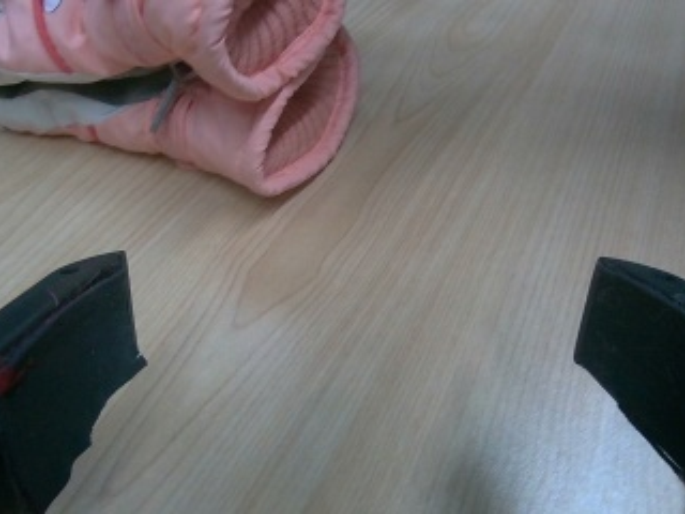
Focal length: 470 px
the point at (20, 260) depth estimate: 6.8in
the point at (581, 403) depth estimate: 5.3in
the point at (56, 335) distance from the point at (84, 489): 3.1in
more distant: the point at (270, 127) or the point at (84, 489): The point at (270, 127)
